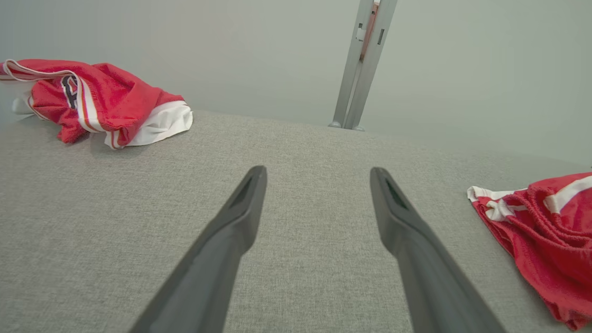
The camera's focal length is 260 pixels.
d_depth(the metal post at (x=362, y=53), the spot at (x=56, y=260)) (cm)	45
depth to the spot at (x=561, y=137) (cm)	75
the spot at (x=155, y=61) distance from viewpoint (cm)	64
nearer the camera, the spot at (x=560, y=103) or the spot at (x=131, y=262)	spot at (x=131, y=262)
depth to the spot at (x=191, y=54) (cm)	63
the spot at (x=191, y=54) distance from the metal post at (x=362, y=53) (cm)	42
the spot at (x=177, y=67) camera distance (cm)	65
